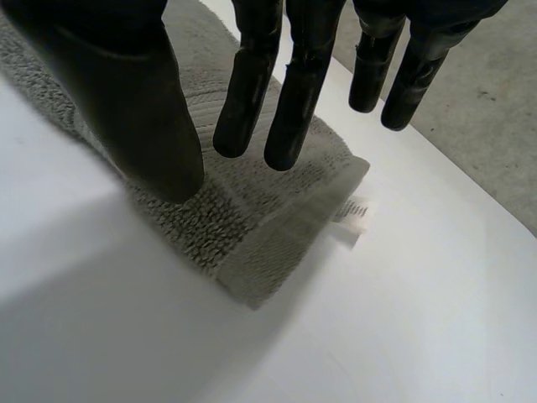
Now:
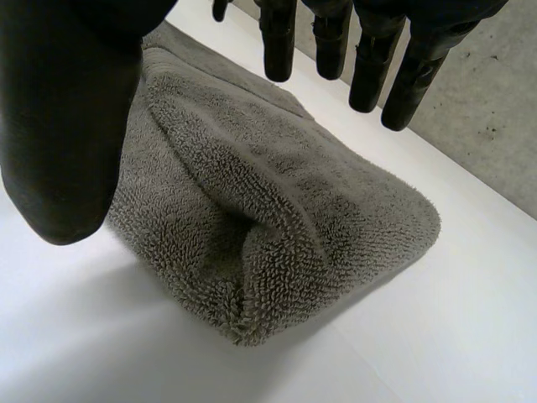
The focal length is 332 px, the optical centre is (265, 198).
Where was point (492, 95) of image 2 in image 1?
out of view
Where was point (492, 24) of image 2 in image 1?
out of view
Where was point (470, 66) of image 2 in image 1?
out of view
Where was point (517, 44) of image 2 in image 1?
out of view
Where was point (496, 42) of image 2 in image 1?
out of view
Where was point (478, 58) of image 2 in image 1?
out of view
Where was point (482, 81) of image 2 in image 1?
out of view
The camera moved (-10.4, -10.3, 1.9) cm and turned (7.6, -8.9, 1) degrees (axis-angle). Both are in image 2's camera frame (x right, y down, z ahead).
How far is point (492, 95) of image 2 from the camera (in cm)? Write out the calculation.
In image 1: out of view, so can't triangulate
Estimated depth ≈ 54.8 cm
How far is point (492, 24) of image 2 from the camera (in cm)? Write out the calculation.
In image 1: out of view, so can't triangulate
Estimated depth ≈ 52.9 cm
